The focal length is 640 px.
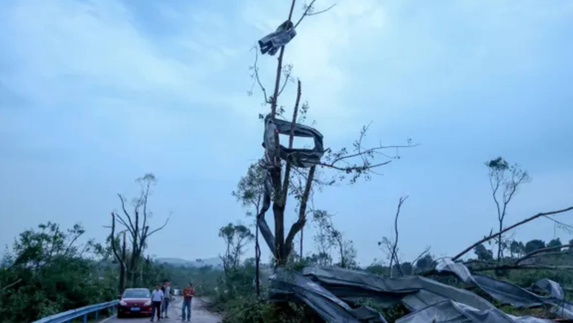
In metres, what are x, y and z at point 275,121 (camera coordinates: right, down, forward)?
(-0.33, -1.14, 18.49)

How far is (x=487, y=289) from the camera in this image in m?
13.6

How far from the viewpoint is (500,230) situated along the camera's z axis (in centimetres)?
1582

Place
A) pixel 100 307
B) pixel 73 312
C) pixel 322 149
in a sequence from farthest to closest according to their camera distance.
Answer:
1. pixel 100 307
2. pixel 73 312
3. pixel 322 149

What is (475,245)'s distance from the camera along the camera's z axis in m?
15.2

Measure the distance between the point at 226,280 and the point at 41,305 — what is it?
1038 inches

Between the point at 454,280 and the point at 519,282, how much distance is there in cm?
351

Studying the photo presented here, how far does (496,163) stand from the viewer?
121ft

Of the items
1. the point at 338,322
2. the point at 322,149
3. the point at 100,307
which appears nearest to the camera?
the point at 338,322

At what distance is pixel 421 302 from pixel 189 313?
17142 millimetres

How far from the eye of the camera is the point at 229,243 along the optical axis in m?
72.8

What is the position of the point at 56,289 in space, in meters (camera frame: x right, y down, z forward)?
(-10.83, 5.98, 30.24)

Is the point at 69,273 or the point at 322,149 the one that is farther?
the point at 69,273

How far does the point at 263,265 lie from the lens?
134ft

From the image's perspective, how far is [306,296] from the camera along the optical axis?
1496 cm

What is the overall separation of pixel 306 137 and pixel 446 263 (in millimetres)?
6185

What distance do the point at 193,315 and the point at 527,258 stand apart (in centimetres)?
2462

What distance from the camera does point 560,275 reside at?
15511mm

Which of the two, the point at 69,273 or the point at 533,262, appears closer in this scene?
the point at 533,262

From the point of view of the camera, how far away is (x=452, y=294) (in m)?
12.8

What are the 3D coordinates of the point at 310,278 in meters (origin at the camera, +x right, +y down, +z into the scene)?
(0.58, 2.82, 15.48)

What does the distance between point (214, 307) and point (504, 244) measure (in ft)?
95.2

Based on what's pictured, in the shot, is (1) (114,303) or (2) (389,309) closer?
(2) (389,309)
